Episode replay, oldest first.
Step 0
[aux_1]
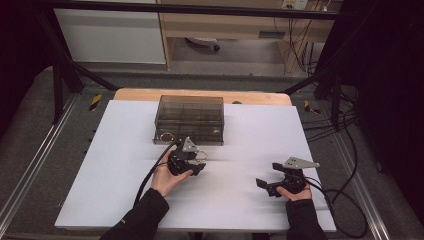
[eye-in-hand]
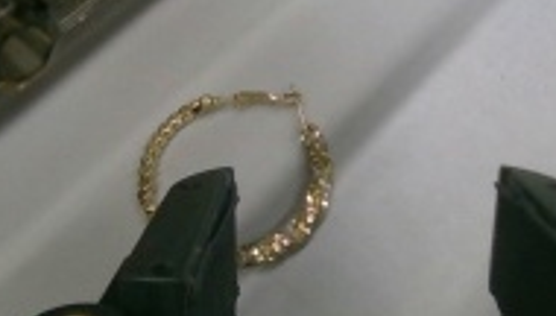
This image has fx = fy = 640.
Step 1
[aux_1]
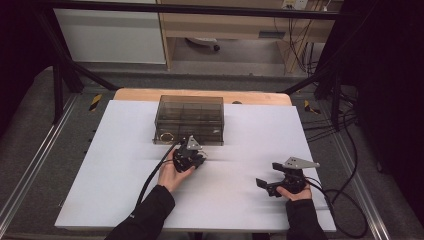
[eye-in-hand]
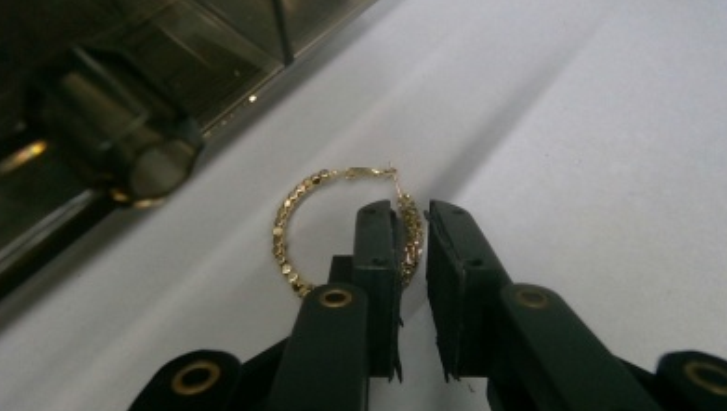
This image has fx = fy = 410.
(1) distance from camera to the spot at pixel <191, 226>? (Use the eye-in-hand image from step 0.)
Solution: The camera sees the spot at pixel <191, 226> at a depth of 81 mm.
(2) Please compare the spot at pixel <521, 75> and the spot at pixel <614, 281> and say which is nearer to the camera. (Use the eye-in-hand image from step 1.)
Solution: Comparing the spot at pixel <521, 75> with the spot at pixel <614, 281>, the nearer to the camera is the spot at pixel <614, 281>.
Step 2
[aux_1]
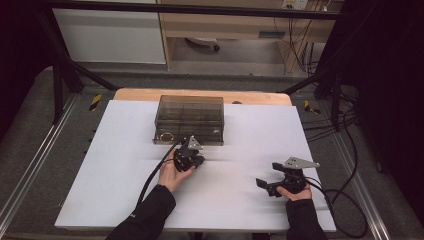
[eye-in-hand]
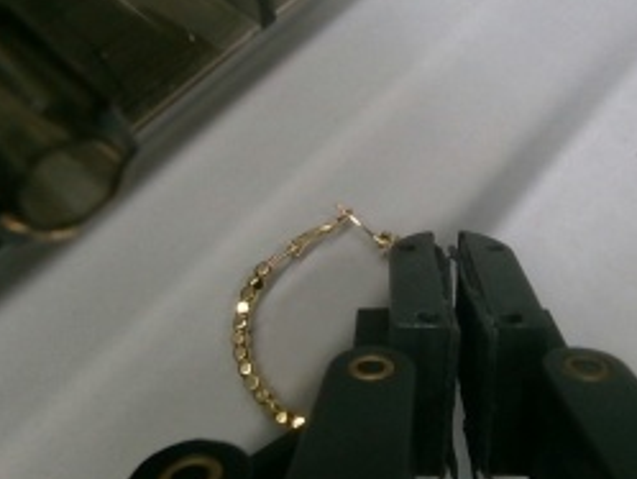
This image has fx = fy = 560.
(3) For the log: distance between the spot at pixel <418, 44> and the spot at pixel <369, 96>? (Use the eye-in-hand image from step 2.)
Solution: The actual distance between the spot at pixel <418, 44> and the spot at pixel <369, 96> is close to 20 mm.
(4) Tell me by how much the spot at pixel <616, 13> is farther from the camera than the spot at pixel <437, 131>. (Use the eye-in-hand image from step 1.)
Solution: Measured from the camera, the spot at pixel <616, 13> sits behind the spot at pixel <437, 131> by 24 mm.
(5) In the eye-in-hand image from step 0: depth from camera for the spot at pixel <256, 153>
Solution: Seen from the camera, the spot at pixel <256, 153> lies at a depth of 149 mm.
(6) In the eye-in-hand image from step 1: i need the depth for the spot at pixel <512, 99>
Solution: The spot at pixel <512, 99> sits 142 mm from the camera.
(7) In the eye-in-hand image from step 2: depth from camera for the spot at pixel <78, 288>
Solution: The spot at pixel <78, 288> sits 124 mm from the camera.
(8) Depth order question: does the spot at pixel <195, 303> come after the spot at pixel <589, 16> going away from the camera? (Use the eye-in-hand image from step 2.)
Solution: no
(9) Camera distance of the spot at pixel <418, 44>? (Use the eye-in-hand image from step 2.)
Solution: The spot at pixel <418, 44> is at a depth of 141 mm.
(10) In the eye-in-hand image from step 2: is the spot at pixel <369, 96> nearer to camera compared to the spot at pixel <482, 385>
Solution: no
